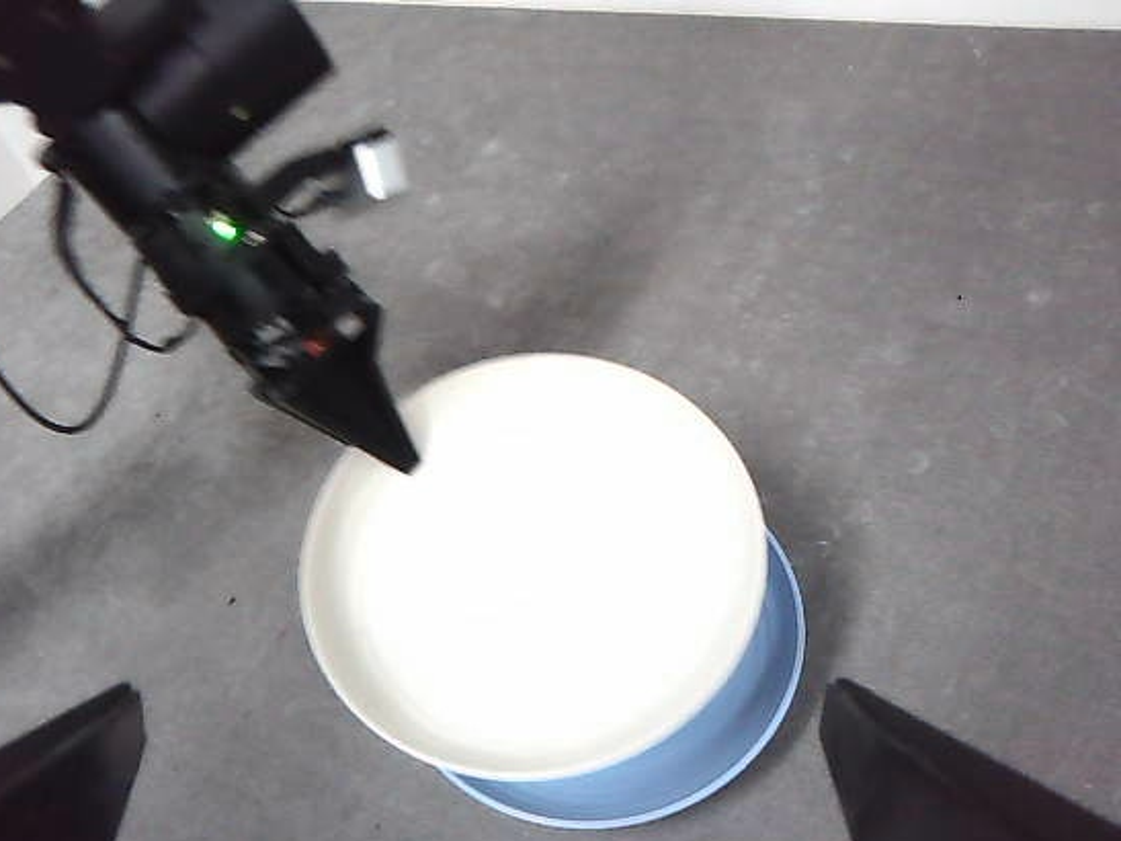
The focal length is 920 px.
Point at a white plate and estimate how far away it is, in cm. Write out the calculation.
Pixel: (527, 606)
Endpoints: (362, 719), (708, 419)
Size in pixels = √((708 − 362)² + (719 − 419)²) = 458 px
Physical size ≈ 18.3 cm
Distance from the camera = focal length × physical size ÷ size in pixels = 920 × 18.3 ÷ 458 = 36.8 cm
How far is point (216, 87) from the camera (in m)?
0.333
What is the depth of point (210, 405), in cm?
63.2
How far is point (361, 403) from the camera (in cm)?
38.7
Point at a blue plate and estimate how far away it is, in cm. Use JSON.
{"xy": [714, 747], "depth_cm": 40.3}
